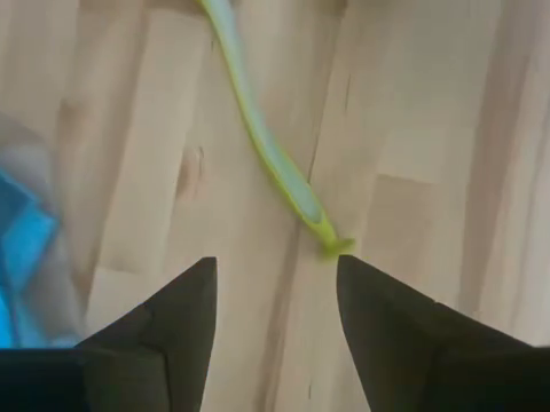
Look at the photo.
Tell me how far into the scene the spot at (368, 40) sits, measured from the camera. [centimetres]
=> 27.2 centimetres
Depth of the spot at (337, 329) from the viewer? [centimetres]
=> 27.3 centimetres
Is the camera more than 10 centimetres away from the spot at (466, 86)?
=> yes
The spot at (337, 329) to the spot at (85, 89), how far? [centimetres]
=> 25.0 centimetres
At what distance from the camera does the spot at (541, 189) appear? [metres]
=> 0.286 metres
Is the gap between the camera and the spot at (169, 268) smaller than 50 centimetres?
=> yes
